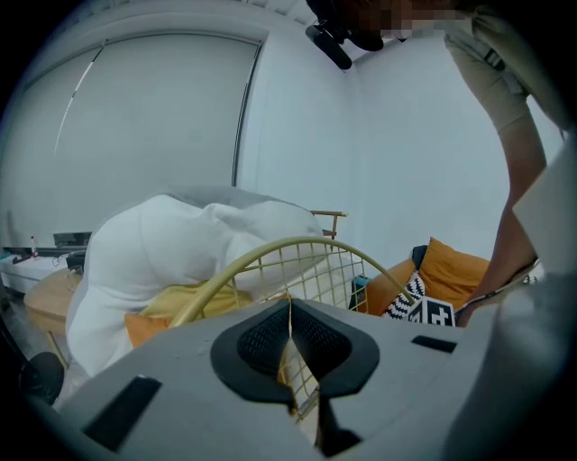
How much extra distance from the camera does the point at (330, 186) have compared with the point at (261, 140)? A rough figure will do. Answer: about 290 mm
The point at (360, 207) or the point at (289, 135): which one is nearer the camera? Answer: the point at (289, 135)
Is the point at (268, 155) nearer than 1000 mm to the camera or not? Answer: yes
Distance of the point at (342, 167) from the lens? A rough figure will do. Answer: about 1097 mm
